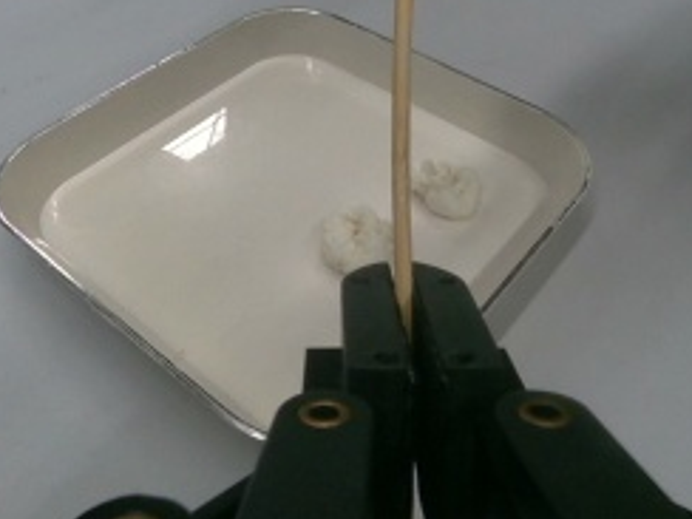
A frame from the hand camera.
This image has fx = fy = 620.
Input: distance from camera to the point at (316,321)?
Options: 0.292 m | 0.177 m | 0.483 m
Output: 0.177 m
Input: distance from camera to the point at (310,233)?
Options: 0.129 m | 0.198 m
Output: 0.198 m
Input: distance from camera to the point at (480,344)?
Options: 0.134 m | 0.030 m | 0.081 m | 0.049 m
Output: 0.081 m
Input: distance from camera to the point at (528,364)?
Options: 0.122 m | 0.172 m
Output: 0.172 m
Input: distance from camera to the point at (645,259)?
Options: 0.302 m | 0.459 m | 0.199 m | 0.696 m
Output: 0.199 m
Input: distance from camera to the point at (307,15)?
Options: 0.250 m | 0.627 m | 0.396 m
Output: 0.250 m
